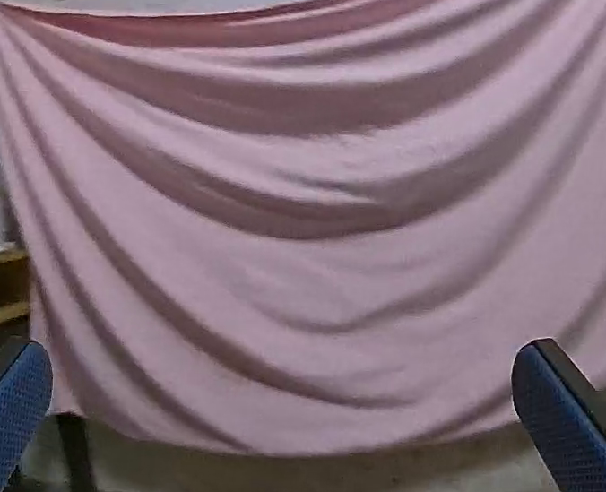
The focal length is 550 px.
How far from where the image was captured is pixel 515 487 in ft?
3.792

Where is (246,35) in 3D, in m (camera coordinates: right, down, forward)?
(-0.116, -0.441, 1.097)

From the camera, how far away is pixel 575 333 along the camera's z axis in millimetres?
1010

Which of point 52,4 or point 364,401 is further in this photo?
point 52,4

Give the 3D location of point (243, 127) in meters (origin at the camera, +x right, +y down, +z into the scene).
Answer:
(-0.125, -0.247, 1.135)

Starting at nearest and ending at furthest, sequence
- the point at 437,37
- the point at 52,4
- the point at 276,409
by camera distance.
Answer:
the point at 437,37 → the point at 276,409 → the point at 52,4

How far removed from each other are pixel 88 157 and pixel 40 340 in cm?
44.7

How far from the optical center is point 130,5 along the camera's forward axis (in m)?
1.204

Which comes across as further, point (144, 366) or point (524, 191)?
point (144, 366)

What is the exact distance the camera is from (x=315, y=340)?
1.112 metres

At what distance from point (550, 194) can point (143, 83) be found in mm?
900

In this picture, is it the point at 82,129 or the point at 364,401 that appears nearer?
the point at 364,401

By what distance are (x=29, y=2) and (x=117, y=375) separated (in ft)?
3.318

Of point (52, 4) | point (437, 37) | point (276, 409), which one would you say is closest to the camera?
point (437, 37)

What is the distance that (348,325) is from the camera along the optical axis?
1.110 metres

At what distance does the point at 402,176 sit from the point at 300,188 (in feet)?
0.676

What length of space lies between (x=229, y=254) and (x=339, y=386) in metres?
0.356

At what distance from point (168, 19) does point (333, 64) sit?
381mm

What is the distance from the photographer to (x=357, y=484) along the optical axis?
1.225m

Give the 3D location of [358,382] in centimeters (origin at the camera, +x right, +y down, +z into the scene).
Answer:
(11.2, 27.7, 109.1)

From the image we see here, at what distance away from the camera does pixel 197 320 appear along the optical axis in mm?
1127

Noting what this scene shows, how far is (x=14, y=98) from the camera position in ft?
3.829

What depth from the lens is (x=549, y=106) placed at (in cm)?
100.8
